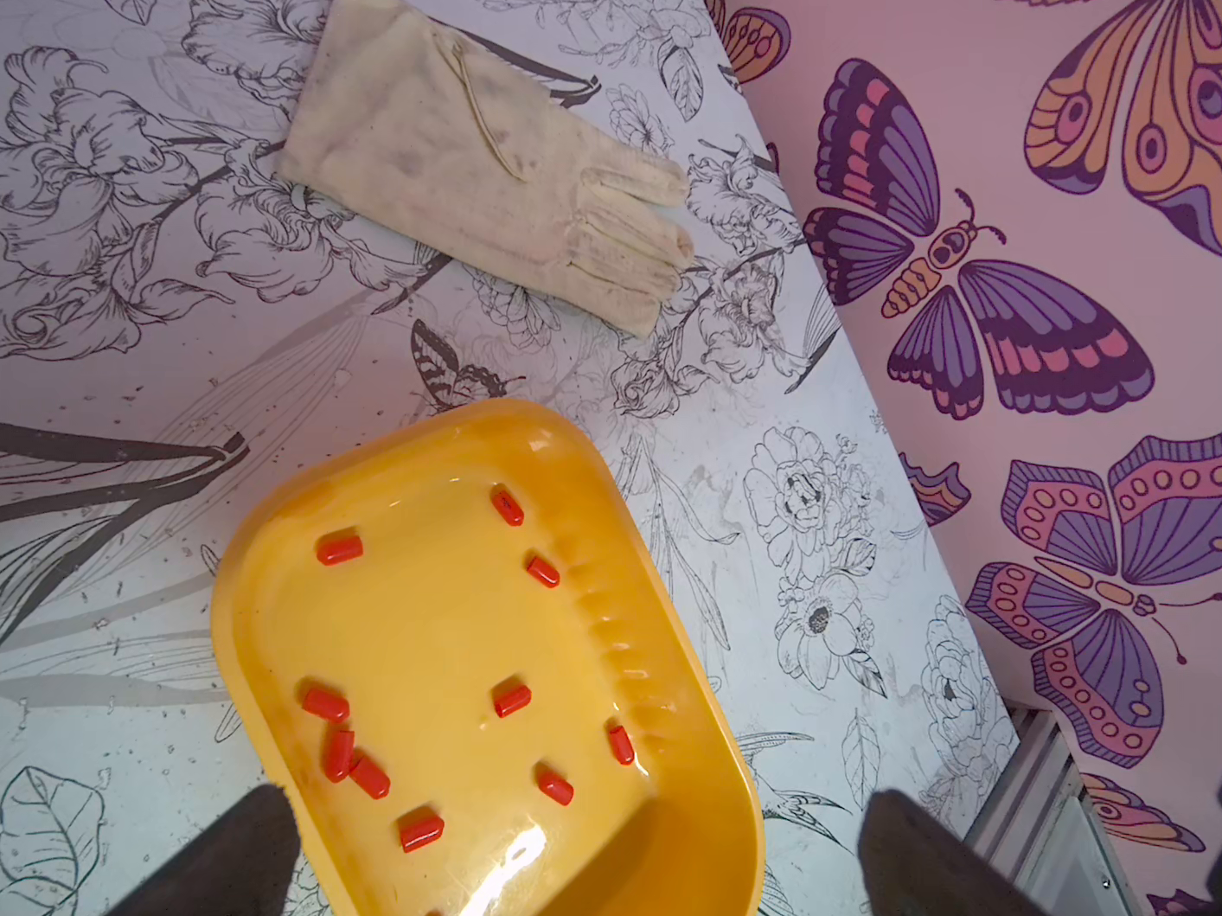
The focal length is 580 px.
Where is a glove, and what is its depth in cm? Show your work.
Pixel: (427, 137)
Endpoints: (309, 72), (693, 254)
Apparent span = √((693 − 309)² + (254 − 72)²) = 425 px
Real span ≈ 24.8 cm
Distance from the camera = focal length × real span / apparent span = 580 × 24.8 / 425 = 33.8 cm
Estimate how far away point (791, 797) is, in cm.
36.8
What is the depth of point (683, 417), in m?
0.390
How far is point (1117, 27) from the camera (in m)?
0.363
